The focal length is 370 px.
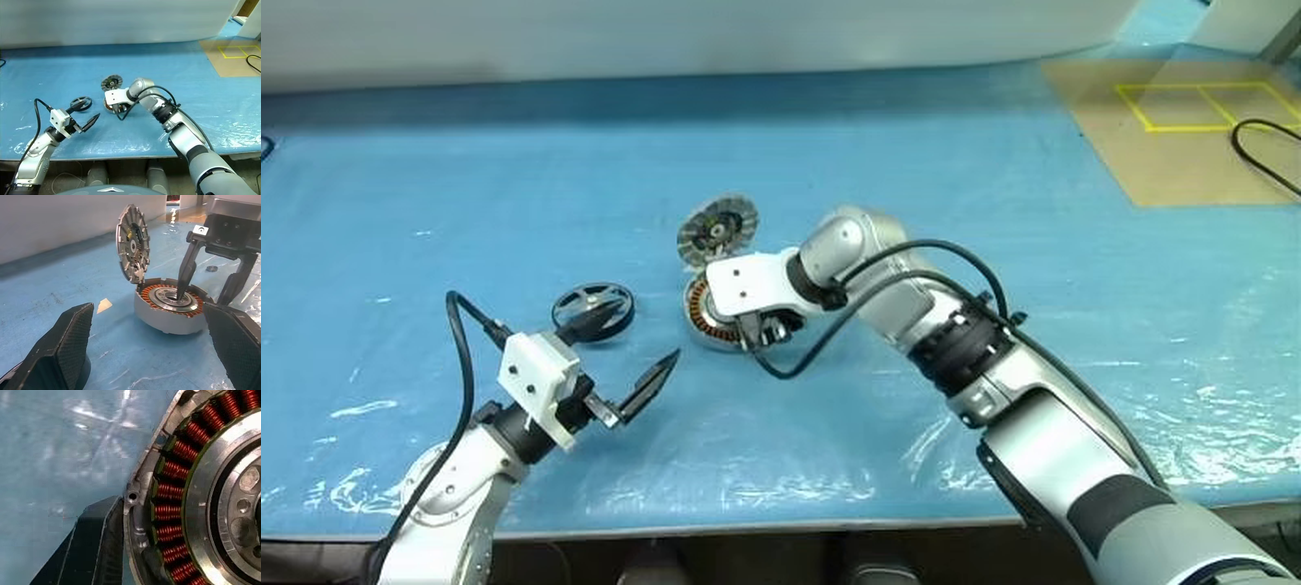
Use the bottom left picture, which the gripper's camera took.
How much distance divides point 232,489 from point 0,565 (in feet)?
0.255

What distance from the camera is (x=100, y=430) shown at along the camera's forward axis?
12.6 centimetres

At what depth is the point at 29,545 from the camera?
4.82 inches

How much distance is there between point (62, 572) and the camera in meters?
0.070

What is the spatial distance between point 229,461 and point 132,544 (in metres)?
0.038

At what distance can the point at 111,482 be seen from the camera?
0.126m

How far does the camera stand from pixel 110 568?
7.6 cm

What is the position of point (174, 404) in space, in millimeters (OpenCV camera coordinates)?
(13, -24, 105)

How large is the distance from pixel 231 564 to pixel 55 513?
5.9cm

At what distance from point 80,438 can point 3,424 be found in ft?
0.084

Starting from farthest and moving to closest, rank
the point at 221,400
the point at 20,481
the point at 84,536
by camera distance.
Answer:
the point at 20,481 > the point at 221,400 > the point at 84,536

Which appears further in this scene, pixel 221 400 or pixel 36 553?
pixel 36 553

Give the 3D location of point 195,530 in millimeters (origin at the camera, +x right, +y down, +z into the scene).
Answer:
(18, 12, 105)

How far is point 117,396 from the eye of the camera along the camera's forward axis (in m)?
0.127

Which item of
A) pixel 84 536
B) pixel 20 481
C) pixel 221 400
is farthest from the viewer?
pixel 20 481

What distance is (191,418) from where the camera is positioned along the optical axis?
0.104 m

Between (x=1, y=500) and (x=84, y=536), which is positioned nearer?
(x=84, y=536)

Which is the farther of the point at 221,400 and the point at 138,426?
the point at 138,426

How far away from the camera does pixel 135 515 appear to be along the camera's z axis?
4.43 inches

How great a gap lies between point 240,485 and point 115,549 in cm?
4.1

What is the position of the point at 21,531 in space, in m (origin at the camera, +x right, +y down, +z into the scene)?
(-0.036, 0.014, 0.122)

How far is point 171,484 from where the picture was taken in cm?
10.8
